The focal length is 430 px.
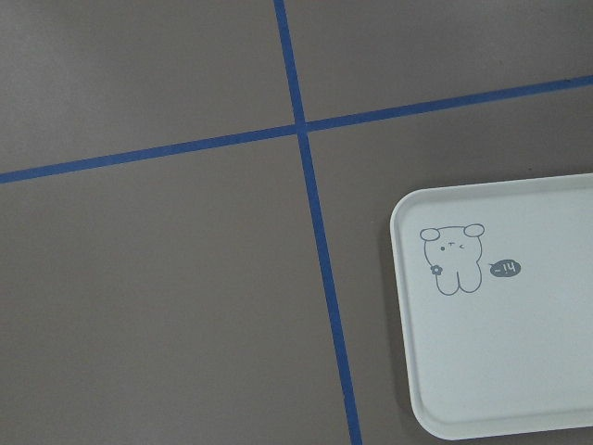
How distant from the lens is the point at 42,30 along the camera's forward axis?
435 mm

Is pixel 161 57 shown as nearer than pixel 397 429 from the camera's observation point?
No

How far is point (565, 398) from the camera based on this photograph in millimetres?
386

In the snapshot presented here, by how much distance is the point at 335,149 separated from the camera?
417 millimetres

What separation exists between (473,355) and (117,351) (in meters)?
0.326

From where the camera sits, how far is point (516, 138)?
41.6cm

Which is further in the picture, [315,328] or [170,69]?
[170,69]

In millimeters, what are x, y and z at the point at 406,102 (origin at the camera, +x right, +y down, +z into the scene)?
(107, -120, 422)

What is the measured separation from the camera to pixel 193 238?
409 millimetres

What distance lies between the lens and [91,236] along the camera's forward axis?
0.411 metres

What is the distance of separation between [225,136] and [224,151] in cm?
1.5

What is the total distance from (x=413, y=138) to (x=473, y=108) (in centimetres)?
6.7

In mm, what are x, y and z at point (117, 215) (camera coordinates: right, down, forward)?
(-172, -9, 413)

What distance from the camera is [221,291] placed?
40.3cm

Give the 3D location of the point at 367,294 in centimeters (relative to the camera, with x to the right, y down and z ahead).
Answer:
(6.5, 6.4, 40.0)

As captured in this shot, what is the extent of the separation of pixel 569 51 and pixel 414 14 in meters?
0.157

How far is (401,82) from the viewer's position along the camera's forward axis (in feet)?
1.391

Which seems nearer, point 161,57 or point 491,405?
point 491,405

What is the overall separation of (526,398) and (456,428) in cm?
7.0

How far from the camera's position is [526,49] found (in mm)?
426

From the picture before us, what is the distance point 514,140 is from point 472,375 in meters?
0.226
